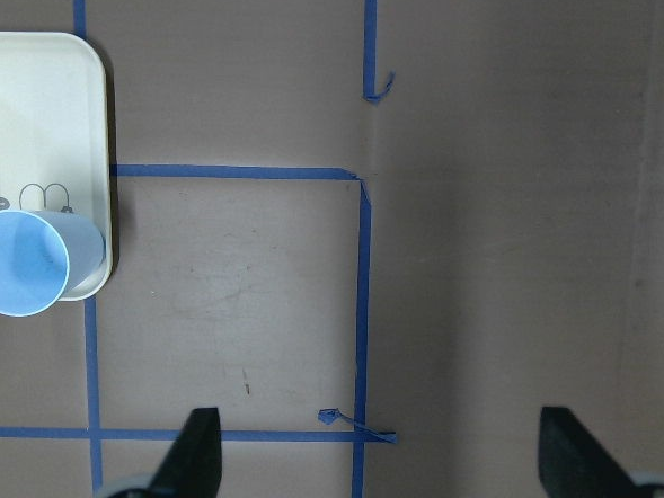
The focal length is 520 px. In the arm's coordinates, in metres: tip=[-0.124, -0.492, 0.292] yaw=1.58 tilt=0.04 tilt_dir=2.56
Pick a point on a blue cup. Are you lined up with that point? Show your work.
Blue cup: at (37, 255)
Where the gripper would land: (353, 269)
Error right in the picture ≈ -0.268 m
Error up in the picture ≈ 0.021 m
Picture right, in the arm's axes = (cos(yaw), sin(yaw)) = (cos(1.58), sin(1.58)) = (-0.009, 1.000)
Picture up, in the arm's axes = (-sin(yaw), cos(yaw)) = (-1.000, -0.009)
Move = error right × picture right + error up × picture up = -0.268 × (-0.009, 1.000) + 0.021 × (-1.000, -0.009) = (-0.019, -0.268) m
Goal = tip + move = (-0.124, -0.492) + (-0.019, -0.268) = (-0.143, -0.760) m
Distance to move = √((-0.019)² + (-0.268)²) = 0.269 m
Lined up (within 0.02 m)? 0.269 ≥ 0.02, so no
